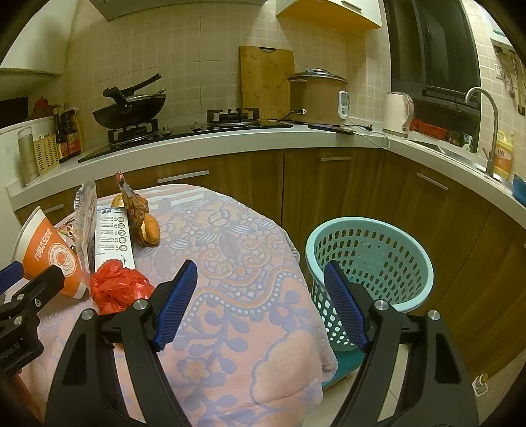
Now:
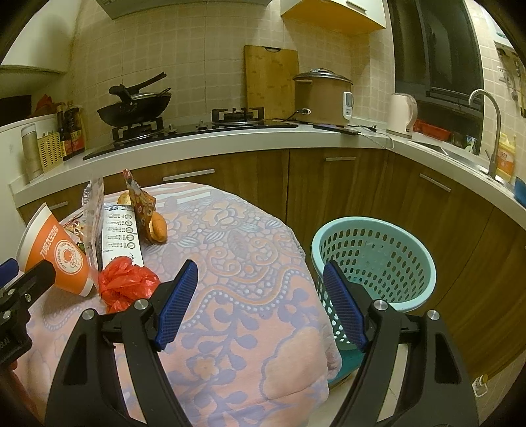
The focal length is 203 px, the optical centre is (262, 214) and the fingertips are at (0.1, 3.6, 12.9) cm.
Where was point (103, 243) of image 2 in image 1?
[96, 246]
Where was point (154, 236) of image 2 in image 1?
[146, 239]
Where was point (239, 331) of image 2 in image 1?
[230, 334]
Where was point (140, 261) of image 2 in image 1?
[131, 264]
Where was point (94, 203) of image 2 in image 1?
[86, 206]
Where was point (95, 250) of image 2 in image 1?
[87, 253]
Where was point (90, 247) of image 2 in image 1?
[81, 250]
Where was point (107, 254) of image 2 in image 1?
[99, 257]
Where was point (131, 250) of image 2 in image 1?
[123, 253]
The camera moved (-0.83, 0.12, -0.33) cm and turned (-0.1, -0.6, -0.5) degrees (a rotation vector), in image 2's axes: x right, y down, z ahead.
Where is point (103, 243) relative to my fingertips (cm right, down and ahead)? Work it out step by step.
Same point in image 1: (96, 246)
Lens distortion: too large to triangulate
Depth ≈ 19.2 cm
Right of the camera ≈ -19.6 cm
Down from the camera ≈ 3.6 cm
Offset = (right, down, depth) - fingertips = (-19.6, 3.6, 19.2) - (0.1, 3.6, 12.9) = (-19.7, 0.0, 6.3) cm
Between the fingers? no
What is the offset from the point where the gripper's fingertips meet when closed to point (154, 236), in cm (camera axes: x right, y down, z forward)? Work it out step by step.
Same point in image 1: (146, 239)
Lens distortion: too large to triangulate
Depth ≈ 27.9 cm
Right of the camera ≈ -16.6 cm
Down from the camera ≈ 3.5 cm
Offset = (right, down, depth) - fingertips = (-16.6, 3.5, 27.9) - (0.1, 3.6, 12.9) = (-16.7, -0.1, 15.0) cm
Between the fingers? no
